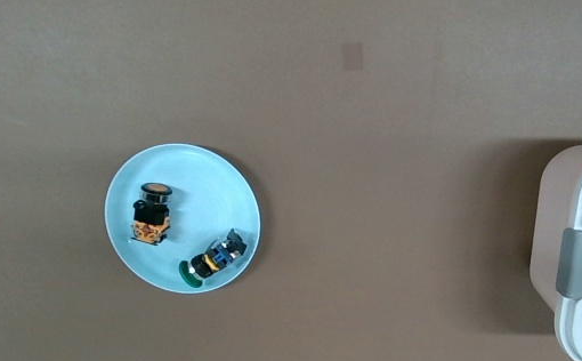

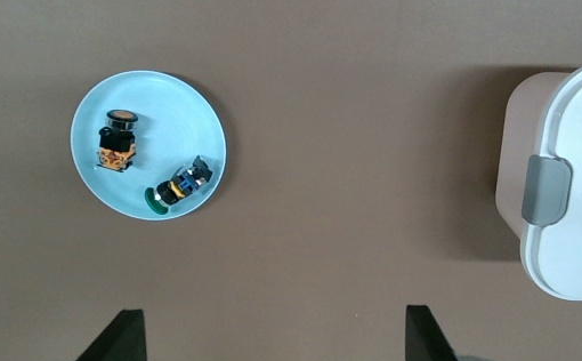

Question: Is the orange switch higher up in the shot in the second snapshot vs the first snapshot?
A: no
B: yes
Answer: B

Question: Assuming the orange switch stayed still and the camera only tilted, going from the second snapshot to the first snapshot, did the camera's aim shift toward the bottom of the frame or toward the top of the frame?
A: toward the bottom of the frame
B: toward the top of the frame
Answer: B

